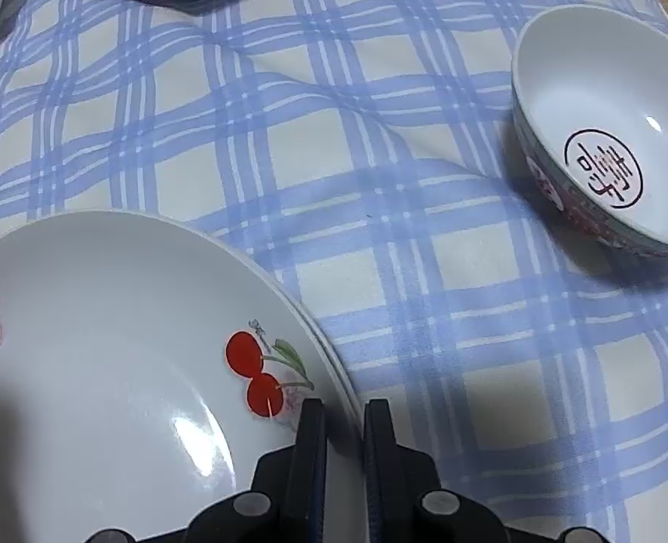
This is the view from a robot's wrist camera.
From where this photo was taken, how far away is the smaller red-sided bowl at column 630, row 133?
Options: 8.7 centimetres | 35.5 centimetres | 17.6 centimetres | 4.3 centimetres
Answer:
17.6 centimetres
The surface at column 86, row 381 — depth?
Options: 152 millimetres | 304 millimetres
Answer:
152 millimetres
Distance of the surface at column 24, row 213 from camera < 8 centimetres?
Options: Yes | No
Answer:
No
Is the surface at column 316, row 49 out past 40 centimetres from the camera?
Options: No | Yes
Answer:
No
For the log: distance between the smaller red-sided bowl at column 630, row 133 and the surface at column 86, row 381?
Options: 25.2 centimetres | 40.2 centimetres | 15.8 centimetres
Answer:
25.2 centimetres
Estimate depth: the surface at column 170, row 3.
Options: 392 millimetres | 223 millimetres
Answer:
223 millimetres
